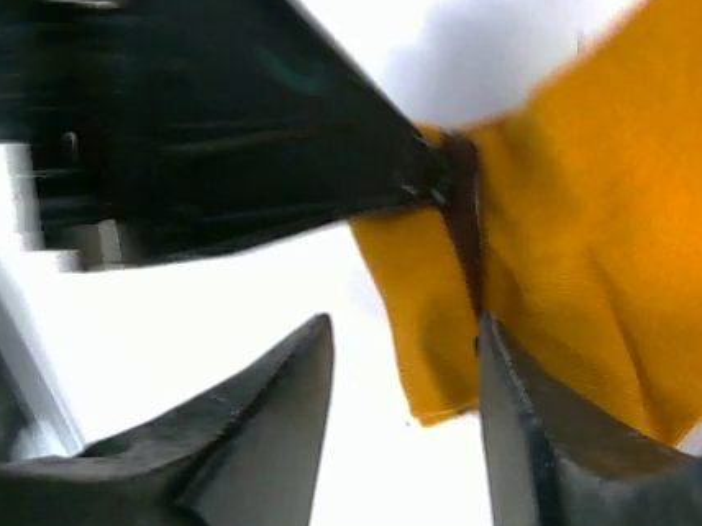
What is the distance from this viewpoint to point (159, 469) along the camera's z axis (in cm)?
6.7

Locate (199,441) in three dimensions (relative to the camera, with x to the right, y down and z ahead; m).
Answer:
(-0.018, 0.022, 0.081)

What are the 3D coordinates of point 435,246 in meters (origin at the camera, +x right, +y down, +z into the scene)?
(0.023, -0.004, 0.173)

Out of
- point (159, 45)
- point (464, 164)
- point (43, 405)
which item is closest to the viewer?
point (159, 45)

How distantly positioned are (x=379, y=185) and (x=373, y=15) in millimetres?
85

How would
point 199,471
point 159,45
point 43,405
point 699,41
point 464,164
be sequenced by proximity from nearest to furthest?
point 199,471 < point 159,45 < point 699,41 < point 464,164 < point 43,405

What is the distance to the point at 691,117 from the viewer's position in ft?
0.47

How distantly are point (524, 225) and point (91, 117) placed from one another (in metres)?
0.11

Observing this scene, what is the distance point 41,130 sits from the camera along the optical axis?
0.11m

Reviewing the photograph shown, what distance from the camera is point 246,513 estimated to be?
0.282ft

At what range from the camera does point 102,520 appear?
0.168 feet

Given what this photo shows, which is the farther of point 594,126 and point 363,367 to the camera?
point 363,367

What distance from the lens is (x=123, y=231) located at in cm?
12.6

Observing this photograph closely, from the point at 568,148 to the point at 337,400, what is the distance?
122 mm

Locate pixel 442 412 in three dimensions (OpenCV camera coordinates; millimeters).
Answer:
(26, 42, 180)

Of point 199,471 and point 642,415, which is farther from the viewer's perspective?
point 642,415

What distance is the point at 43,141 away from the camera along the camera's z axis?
11.5cm

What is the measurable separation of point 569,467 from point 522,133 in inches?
4.81

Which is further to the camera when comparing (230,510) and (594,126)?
(594,126)

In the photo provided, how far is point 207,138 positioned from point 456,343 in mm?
85

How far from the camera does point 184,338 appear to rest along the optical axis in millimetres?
292

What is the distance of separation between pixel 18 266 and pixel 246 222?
315mm

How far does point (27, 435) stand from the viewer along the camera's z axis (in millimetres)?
383
